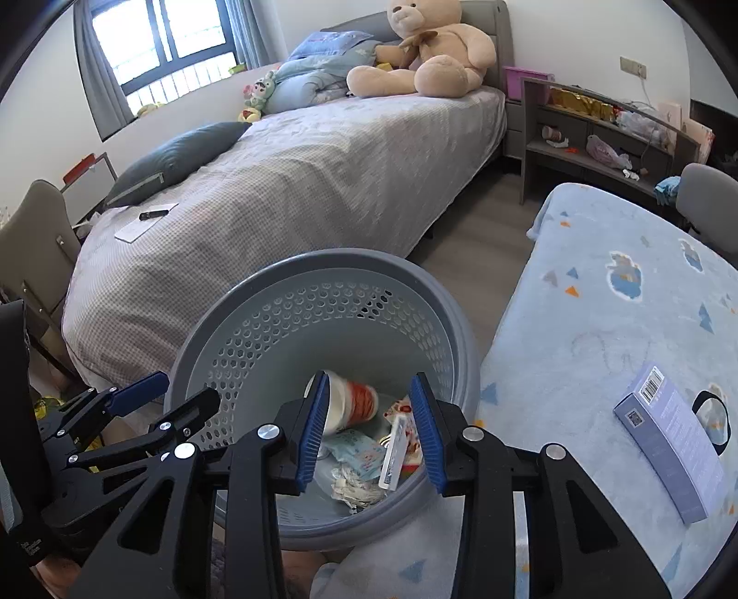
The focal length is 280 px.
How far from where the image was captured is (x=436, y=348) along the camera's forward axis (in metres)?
0.241

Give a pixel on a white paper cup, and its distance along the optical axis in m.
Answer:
(355, 401), 0.350 m

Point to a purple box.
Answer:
(668, 442)

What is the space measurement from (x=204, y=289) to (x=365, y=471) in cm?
36.0

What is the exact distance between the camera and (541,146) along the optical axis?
35.23 inches

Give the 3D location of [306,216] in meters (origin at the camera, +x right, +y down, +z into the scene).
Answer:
(-0.121, -0.175, 0.509)

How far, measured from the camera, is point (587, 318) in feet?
0.665

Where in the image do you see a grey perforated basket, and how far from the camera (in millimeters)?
(322,257), 280 millimeters

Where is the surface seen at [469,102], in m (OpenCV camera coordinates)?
(0.379, -0.784, 0.819)

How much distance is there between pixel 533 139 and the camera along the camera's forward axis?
3.122 feet

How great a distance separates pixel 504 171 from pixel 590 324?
152.0cm

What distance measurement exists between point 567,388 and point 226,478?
21.8cm

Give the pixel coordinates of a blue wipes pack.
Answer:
[360,453]

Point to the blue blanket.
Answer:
(622, 322)

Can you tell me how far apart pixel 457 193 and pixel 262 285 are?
89.3cm

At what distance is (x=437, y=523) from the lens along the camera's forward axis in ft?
0.433

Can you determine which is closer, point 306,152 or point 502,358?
point 502,358

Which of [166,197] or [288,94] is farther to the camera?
[288,94]

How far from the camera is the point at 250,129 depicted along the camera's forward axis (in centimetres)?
94.6

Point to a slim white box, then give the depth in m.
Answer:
[396,449], 0.331 m

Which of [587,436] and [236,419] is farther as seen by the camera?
[236,419]

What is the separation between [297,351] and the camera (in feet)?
1.152

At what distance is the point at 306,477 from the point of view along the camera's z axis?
0.231ft
